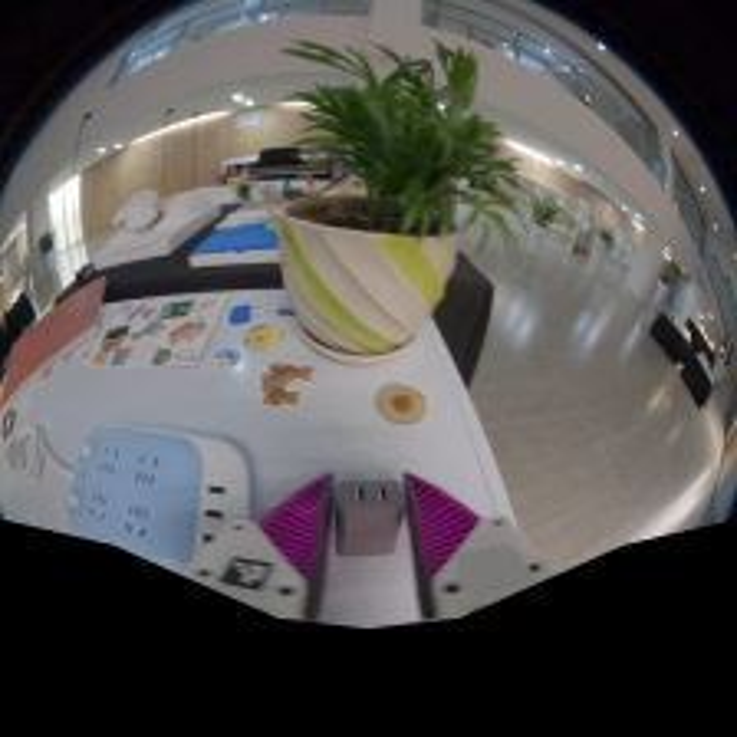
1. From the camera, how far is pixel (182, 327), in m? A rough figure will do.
about 0.33 m
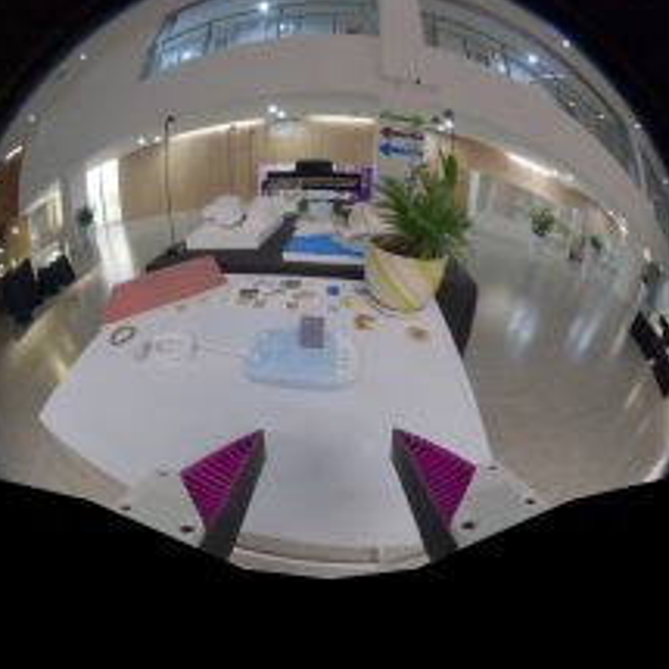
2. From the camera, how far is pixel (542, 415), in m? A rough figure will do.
about 1.34 m
